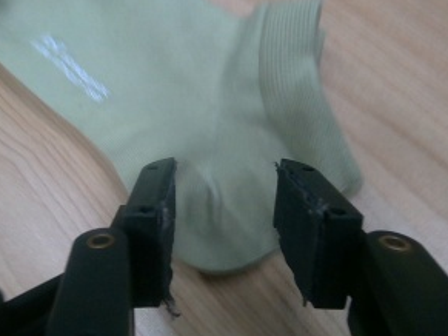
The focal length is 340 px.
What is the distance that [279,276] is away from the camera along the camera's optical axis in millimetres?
114

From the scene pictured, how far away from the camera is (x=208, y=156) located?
103mm

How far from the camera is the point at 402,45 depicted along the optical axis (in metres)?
0.144

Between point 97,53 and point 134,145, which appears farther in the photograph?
point 97,53

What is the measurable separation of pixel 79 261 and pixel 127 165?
49 millimetres

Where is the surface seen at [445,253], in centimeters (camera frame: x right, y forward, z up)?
(7.4, 11.9, -2.9)

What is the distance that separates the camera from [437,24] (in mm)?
148

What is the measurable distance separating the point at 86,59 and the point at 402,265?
130 millimetres

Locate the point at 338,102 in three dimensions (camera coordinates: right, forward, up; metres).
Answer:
(0.044, 0.136, 0.026)

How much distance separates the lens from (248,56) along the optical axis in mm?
111

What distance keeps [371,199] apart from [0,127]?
147 mm

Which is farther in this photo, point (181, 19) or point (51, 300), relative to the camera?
point (181, 19)

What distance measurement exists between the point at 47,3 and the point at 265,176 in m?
0.124

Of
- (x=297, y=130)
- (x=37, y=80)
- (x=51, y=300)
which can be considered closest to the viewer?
(x=51, y=300)

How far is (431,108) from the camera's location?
136 mm

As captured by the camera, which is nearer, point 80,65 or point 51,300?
point 51,300

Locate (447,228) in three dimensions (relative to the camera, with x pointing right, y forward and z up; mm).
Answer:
(76, 121, -21)

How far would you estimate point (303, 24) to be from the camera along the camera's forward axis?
111mm

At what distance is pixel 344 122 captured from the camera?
0.436ft

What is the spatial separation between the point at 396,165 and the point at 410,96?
3.0 centimetres

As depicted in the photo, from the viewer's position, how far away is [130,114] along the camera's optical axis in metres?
0.113

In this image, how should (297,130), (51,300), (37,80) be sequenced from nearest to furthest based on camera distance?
(51,300), (297,130), (37,80)

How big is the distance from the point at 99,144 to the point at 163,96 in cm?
3.1
